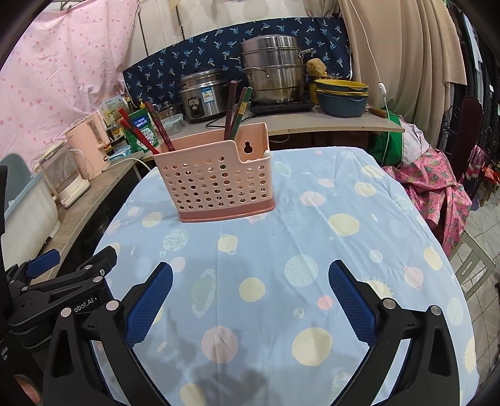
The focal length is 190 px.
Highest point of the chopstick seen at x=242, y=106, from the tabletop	8.1in
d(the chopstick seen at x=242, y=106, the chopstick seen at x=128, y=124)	6.4in
